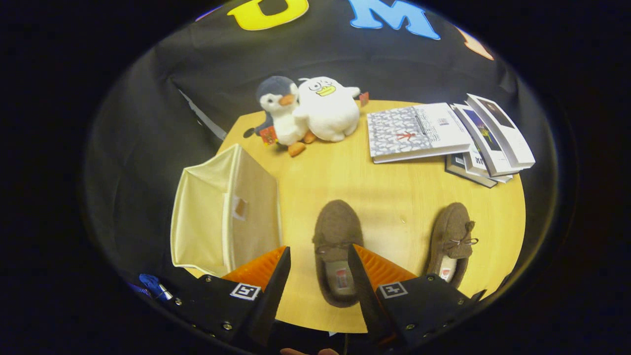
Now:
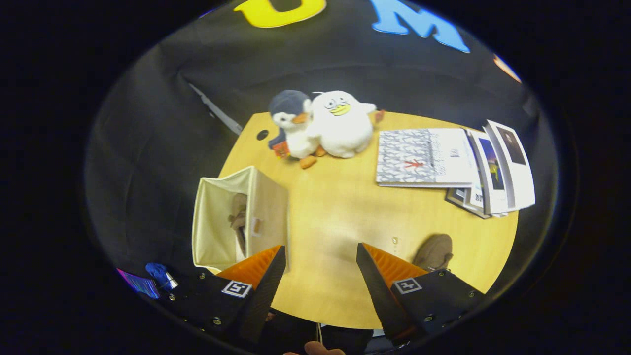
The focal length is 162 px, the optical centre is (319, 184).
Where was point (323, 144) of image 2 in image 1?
[311, 127]
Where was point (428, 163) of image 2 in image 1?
[420, 133]
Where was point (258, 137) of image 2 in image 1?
[244, 135]
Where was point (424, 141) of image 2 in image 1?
[411, 116]
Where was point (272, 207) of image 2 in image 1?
[259, 191]
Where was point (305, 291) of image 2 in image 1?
[307, 294]
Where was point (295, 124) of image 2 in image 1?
[282, 106]
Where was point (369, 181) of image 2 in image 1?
[364, 160]
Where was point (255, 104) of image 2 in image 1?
[241, 106]
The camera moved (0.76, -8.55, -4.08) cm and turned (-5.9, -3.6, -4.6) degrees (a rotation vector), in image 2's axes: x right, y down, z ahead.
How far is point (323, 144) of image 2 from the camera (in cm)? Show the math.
In image 1: (311, 127)
Lens distortion: too large to triangulate
Depth by eye ≈ 40.5 cm
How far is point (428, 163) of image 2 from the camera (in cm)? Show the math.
In image 1: (420, 133)
Lens distortion: too large to triangulate
Depth by eye ≈ 31.4 cm
